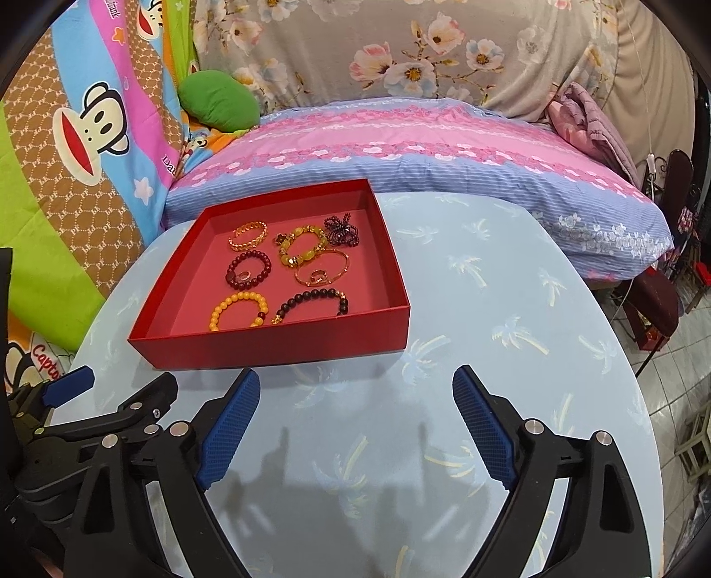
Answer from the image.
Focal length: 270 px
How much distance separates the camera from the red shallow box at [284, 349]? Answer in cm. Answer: 19.6 cm
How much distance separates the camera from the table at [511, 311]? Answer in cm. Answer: 22.6 cm
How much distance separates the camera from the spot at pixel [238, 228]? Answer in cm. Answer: 35.9 cm
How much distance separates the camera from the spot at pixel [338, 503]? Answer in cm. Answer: 13.7 cm
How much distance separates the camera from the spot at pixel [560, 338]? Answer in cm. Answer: 19.9 cm
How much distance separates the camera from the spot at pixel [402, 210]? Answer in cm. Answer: 36.5 cm
